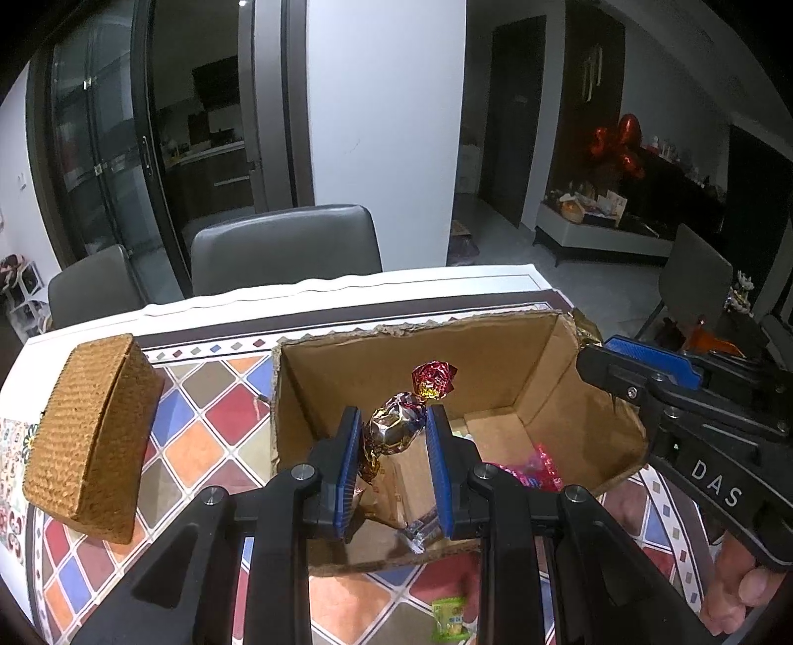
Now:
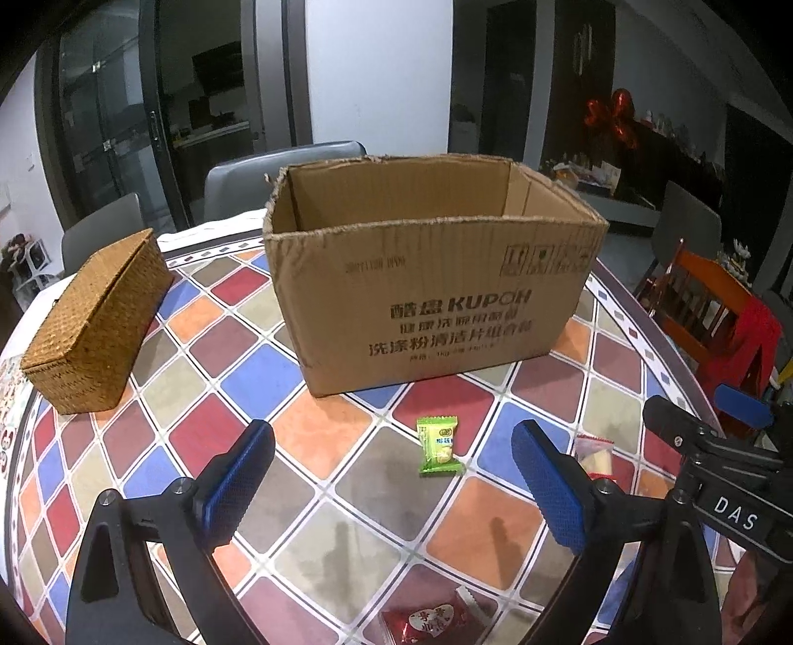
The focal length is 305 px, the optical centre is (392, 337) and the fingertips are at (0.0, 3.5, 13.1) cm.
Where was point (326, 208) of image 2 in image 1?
[334, 377]
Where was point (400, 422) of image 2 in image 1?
[417, 598]
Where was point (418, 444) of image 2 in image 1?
[433, 619]
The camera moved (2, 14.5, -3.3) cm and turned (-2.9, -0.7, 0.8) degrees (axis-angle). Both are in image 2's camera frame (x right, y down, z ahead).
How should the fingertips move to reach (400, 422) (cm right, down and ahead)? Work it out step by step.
Match in image 1: (417, 598)
Lens distortion: too large to triangulate
Depth ≈ 23.2 cm
Right of the camera = (x − centre x) × depth / focal length = (400 − 392) × 23.2 / 305 = 0.6 cm
Down from the camera = (y − centre y) × depth / focal length = (422 − 337) × 23.2 / 305 = 6.5 cm
Offset = (right, down, depth) − fingertips = (0.6, 6.5, 23.2) − (0.0, 3.5, 13.1) = (0.6, 3.0, 10.1) cm
Between the fingers? no
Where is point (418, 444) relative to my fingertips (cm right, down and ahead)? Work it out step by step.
Match in image 1: (433, 619)
Lens distortion: too large to triangulate
Depth ≈ 22.0 cm
Right of the camera ≈ 1.9 cm
Down from the camera ≈ 8.0 cm
Offset = (right, down, depth) − fingertips = (1.9, 8.0, 22.0) − (0.0, 3.5, 13.1) = (1.9, 4.5, 8.9) cm
Between the fingers? no
